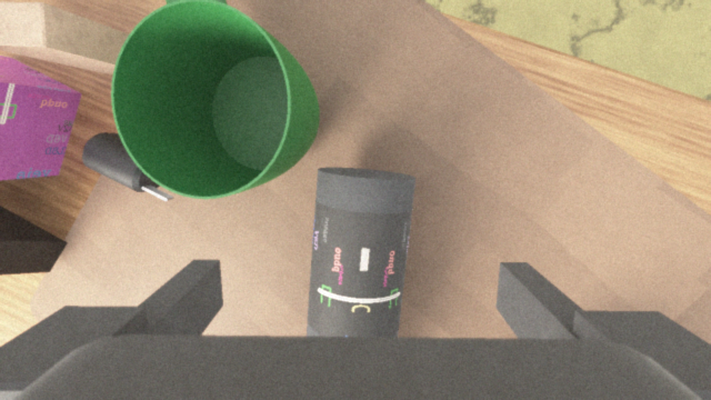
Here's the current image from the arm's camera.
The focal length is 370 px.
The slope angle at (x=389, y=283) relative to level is 47 deg.
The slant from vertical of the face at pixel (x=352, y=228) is 88 deg.
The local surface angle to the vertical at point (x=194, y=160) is 6 deg.
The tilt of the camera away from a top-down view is 13 deg.
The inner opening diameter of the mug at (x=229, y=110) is 7cm.
